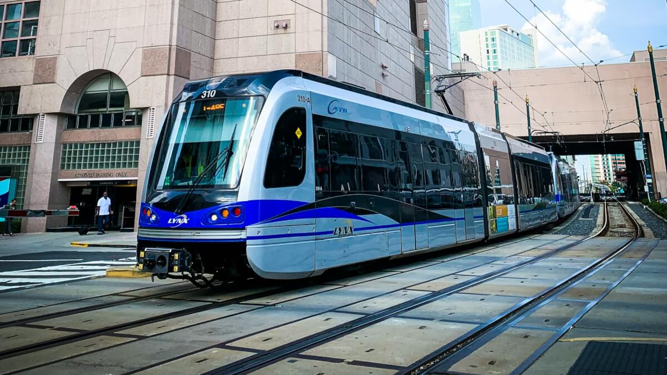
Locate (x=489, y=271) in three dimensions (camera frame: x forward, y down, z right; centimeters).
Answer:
(941, 170, 315)

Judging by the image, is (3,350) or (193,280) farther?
(193,280)

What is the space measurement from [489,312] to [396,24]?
110 feet

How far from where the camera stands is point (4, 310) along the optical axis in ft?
21.6

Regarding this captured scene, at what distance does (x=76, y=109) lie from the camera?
84.3 feet

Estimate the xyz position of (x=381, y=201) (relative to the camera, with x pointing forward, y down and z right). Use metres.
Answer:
(9.19, 0.28, 0.94)

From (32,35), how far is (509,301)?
30719 millimetres

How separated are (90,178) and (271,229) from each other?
21.3 meters

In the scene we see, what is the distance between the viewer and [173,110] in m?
7.66

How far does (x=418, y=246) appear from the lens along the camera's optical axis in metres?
10.5

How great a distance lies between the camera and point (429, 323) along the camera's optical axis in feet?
17.7

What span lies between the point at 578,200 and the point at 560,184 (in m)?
17.8

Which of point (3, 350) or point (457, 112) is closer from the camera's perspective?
point (3, 350)

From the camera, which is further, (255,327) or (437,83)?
(437,83)

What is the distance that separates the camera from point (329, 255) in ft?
25.7

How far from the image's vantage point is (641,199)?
52.1 meters

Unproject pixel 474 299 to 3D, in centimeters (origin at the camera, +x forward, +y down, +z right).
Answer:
(668, 161, 202)

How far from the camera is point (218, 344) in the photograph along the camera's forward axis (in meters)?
4.59

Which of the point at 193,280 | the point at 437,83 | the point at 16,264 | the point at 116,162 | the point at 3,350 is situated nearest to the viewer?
the point at 3,350

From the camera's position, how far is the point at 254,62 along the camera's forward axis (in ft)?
84.6

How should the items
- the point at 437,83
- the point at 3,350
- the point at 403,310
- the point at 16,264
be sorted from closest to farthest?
1. the point at 3,350
2. the point at 403,310
3. the point at 16,264
4. the point at 437,83

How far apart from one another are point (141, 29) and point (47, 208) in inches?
415

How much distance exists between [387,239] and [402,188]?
126cm
